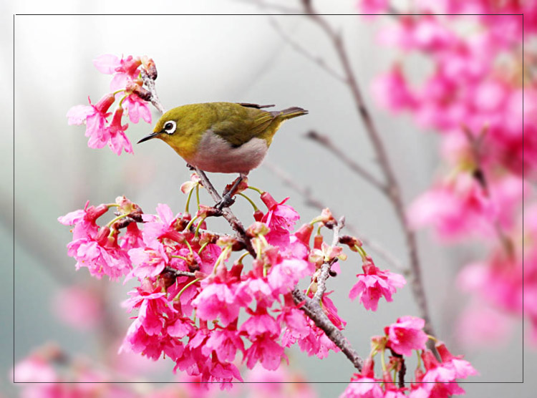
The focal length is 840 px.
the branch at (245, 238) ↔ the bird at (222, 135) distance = 156 millimeters
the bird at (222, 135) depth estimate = 560 millimeters
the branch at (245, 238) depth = 419 millimeters
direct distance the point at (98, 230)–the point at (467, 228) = 312 millimeters
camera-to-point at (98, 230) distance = 465 millimeters
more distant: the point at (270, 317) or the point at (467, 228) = the point at (467, 228)
